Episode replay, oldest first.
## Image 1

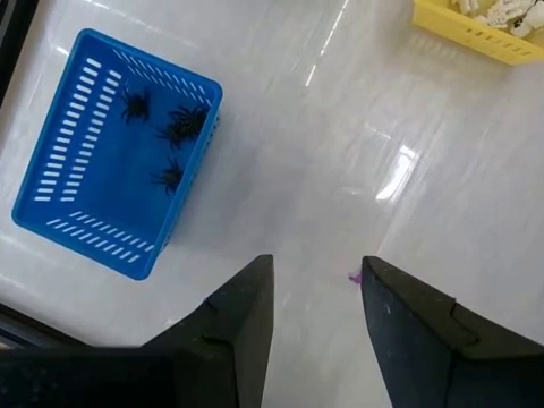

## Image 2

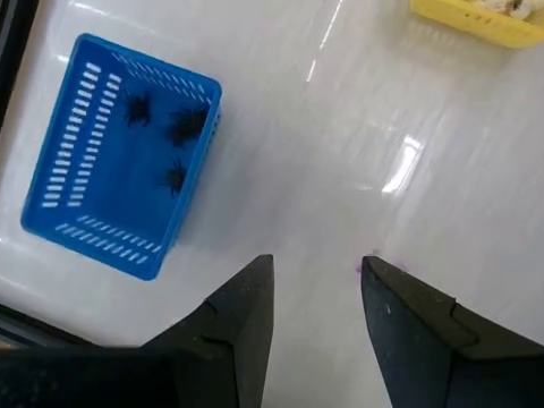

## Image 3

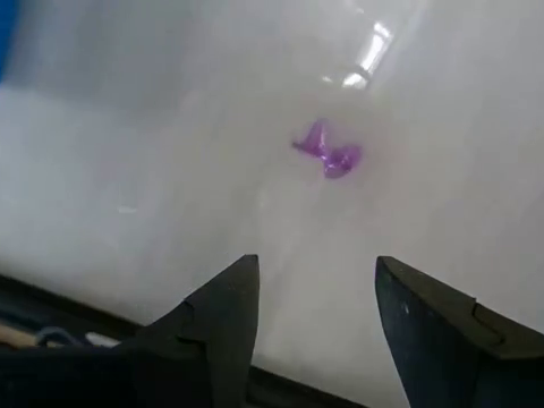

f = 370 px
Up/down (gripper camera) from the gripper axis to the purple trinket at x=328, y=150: Up
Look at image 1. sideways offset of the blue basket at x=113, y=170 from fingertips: Left: 0.159 meters
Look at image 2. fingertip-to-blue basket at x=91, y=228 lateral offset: Left: 0.171 meters
